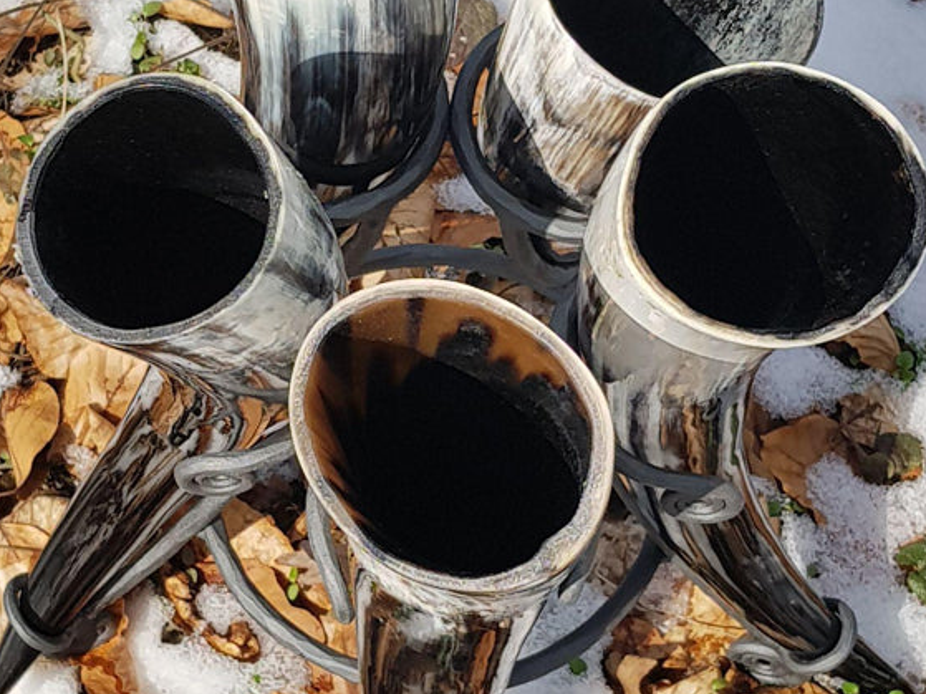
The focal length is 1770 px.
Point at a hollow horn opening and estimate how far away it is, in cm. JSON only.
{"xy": [448, 433], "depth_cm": 43.9}
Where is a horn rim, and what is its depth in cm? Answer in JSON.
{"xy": [706, 323], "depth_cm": 39.6}
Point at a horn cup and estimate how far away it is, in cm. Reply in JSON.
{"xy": [448, 539], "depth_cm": 43.8}
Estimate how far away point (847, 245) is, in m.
0.442
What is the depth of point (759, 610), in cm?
51.3
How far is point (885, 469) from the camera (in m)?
0.615
